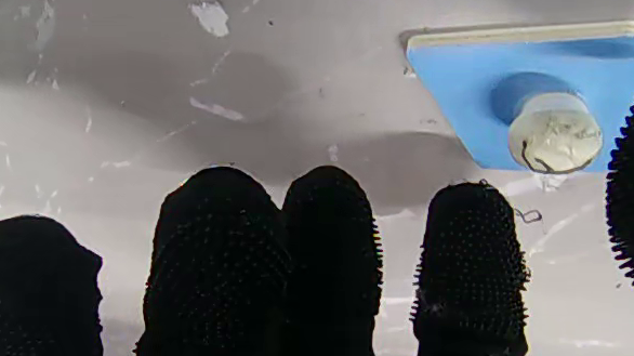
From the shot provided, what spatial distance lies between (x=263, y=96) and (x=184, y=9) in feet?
0.08

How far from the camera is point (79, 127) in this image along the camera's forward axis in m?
0.15

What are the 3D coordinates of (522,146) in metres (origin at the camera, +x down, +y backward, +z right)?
(-0.005, -0.096, 0.032)

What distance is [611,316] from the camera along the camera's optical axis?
0.545ft

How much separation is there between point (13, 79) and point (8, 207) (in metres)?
0.08

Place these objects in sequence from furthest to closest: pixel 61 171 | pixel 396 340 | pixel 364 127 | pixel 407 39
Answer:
pixel 396 340
pixel 61 171
pixel 364 127
pixel 407 39

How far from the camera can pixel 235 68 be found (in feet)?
0.38

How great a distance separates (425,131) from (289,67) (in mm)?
29

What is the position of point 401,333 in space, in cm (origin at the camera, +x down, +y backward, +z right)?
(5.8, -21.7, 3.1)

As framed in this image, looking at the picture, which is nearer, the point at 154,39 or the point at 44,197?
the point at 154,39

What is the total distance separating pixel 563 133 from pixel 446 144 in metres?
0.03

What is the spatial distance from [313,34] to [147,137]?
0.193 ft

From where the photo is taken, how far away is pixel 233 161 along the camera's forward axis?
0.472 feet

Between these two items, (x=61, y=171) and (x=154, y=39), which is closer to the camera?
(x=154, y=39)

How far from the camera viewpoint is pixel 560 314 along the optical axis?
0.564ft

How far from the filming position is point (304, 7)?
10.0 centimetres

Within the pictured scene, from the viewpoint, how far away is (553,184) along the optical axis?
0.12m

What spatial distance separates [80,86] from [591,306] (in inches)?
5.65

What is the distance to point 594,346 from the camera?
186 mm

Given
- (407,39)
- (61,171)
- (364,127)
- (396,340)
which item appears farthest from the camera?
(396,340)

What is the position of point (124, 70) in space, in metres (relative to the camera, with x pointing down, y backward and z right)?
(-0.022, -0.125, -0.040)

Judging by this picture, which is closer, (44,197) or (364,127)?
(364,127)

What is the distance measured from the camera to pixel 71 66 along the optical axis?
0.13 m
